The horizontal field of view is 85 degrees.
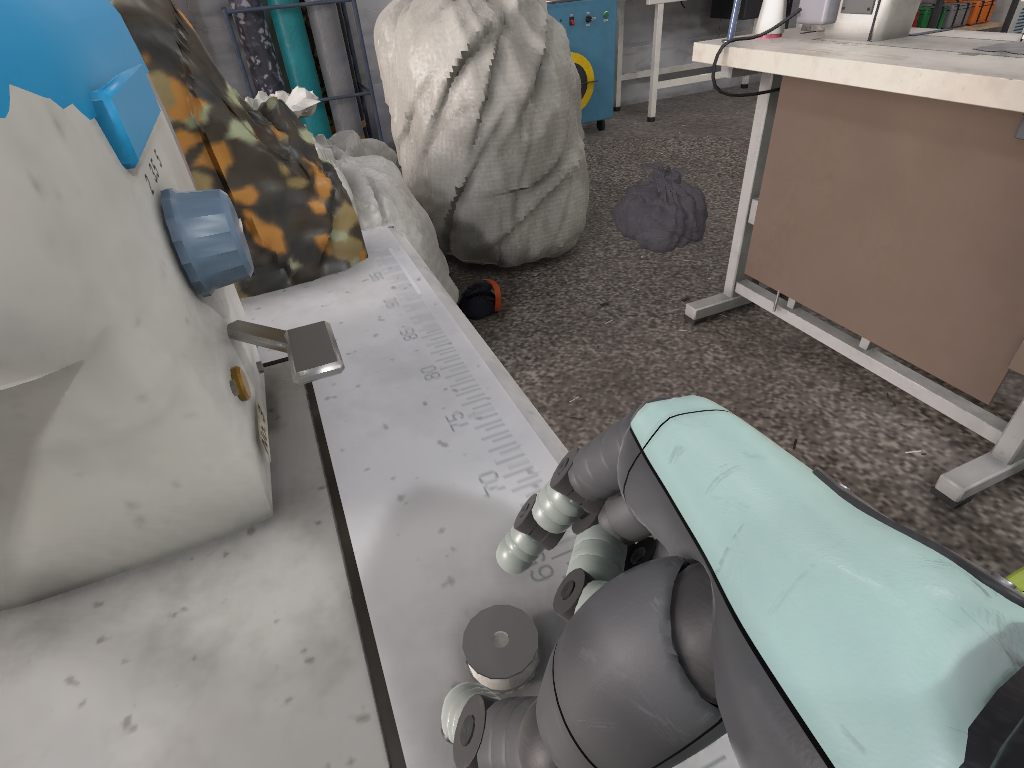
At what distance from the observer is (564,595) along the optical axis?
0.529ft

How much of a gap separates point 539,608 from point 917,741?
163mm

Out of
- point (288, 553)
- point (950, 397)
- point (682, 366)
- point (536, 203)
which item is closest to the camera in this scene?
point (288, 553)

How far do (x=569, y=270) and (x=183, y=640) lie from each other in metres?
2.028

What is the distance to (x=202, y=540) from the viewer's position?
0.801 ft

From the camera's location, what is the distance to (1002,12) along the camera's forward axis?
4.760 m

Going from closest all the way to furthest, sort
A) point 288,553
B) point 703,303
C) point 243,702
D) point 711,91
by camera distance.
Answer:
point 243,702 < point 288,553 < point 703,303 < point 711,91

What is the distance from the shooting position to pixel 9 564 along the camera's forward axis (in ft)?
0.696

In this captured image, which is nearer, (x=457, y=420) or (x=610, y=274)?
(x=457, y=420)

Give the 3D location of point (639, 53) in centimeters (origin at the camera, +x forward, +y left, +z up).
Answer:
(418.0, -94.9, 246.1)

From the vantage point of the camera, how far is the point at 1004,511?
1.133m

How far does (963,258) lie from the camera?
1112mm

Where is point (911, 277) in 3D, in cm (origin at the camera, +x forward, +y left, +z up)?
(121.9, -86.8, 23.1)

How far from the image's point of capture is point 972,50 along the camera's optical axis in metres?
1.054

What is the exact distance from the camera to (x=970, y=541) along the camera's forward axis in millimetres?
1083

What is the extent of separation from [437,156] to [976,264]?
149.8 centimetres

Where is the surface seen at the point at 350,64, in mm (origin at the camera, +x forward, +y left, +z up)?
(3352, 964, 1908)

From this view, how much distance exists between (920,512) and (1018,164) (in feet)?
2.195

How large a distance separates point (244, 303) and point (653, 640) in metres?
0.421

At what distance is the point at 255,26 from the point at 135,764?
360.4 centimetres

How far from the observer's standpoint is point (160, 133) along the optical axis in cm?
24.2

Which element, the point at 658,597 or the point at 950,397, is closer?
the point at 658,597

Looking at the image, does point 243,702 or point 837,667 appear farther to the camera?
point 243,702
